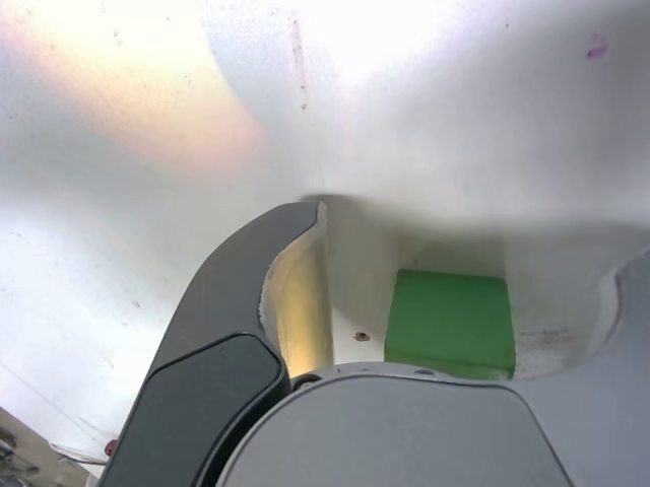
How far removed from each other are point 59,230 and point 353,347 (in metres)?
0.158

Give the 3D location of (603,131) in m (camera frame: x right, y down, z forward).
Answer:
(0.074, -0.030, 0.103)

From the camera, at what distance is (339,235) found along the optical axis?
0.150m

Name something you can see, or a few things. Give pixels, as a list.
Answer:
- green cube [451,323]

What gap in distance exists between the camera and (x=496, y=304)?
0.129 meters

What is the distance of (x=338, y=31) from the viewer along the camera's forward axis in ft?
0.351

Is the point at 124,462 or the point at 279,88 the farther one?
the point at 279,88

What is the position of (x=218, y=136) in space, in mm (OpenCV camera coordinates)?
(-36, -37, 137)

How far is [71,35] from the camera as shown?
0.129 meters

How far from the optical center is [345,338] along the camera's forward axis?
182 millimetres

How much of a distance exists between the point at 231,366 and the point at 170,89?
0.101 metres

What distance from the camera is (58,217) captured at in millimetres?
192

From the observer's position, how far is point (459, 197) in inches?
4.95

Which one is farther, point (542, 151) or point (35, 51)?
point (35, 51)

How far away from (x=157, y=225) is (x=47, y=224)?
0.231ft

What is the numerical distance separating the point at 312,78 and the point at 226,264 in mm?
61

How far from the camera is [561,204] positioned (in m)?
0.118

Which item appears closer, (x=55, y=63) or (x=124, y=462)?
(x=124, y=462)
